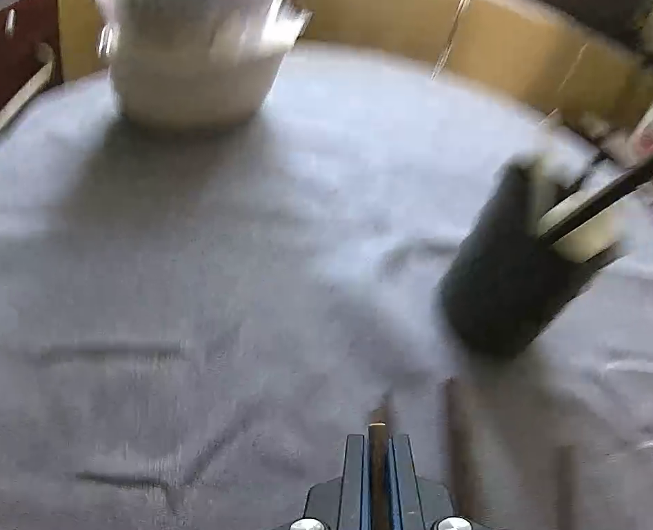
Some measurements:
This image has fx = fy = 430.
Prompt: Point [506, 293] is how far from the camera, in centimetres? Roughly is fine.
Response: 22 centimeters or so.

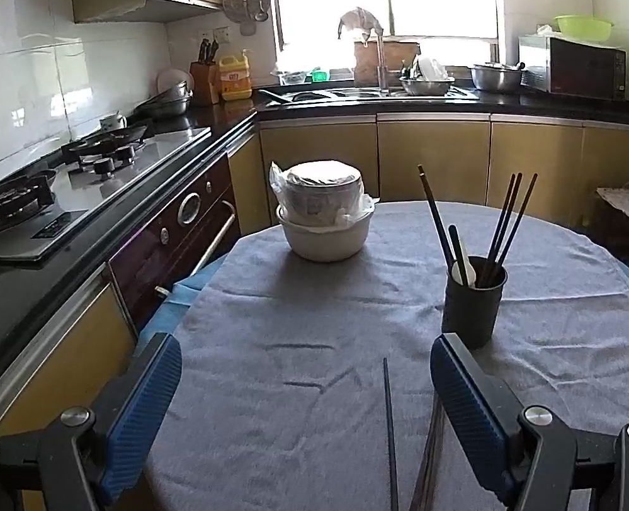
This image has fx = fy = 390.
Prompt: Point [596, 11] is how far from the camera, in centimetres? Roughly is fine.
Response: 130 centimeters or so.

